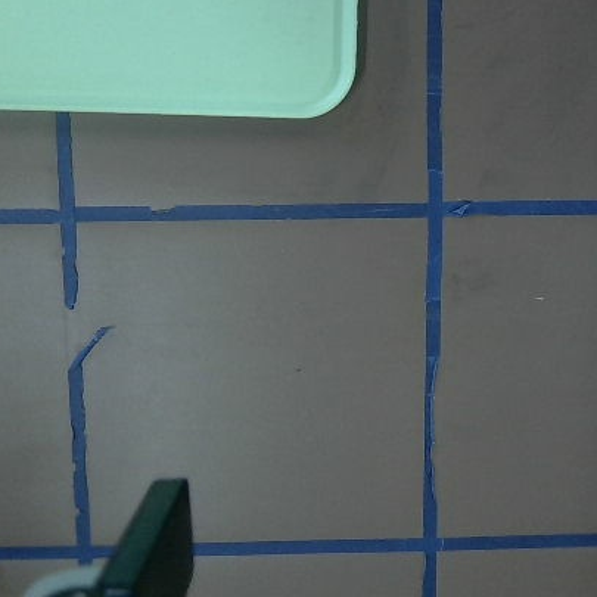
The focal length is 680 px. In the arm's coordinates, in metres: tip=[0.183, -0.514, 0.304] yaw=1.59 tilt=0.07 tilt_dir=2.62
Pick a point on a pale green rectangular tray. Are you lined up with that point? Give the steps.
Pale green rectangular tray: pixel (123, 0)
Spot straight below the gripper: (350, 308)
Error right in the image ≈ -0.141 m
Error up in the image ≈ 0.205 m
Image right, in the arm's axes = (cos(yaw), sin(yaw)) = (cos(1.59), sin(1.59)) = (-0.019, 1.000)
Image up, in the arm's axes = (-sin(yaw), cos(yaw)) = (-1.000, -0.019)
Move = error right · image right + error up · image up = -0.141 · (-0.019, 1.000) + 0.205 · (-1.000, -0.019) = (-0.202, -0.145) m
New position = tip + move = (0.183, -0.514) + (-0.202, -0.145) = (-0.019, -0.659) m
Distance to move = √((-0.202)² + (-0.145)²) = 0.249 m
Lined up (within 0.02 m)? 0.249 ≥ 0.02, so no
